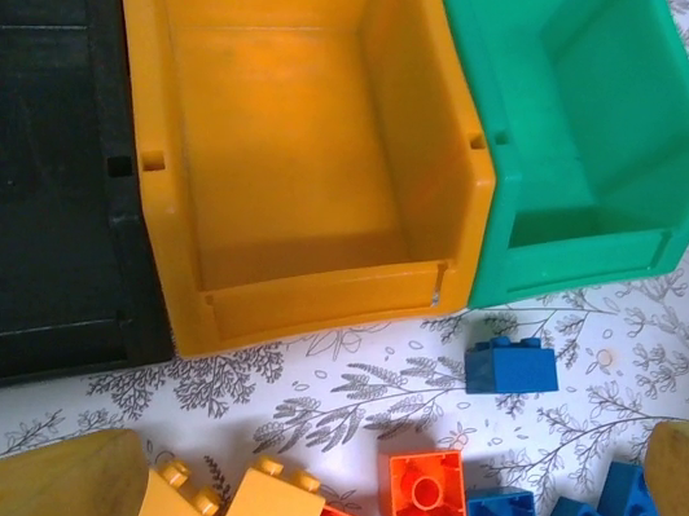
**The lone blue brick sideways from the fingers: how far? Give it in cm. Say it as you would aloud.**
right five centimetres

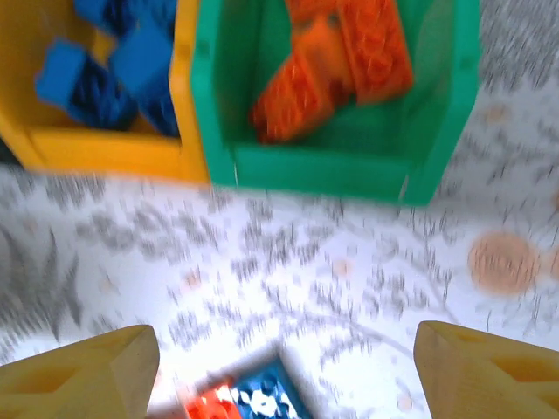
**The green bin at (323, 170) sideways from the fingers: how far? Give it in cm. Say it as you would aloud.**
right two centimetres

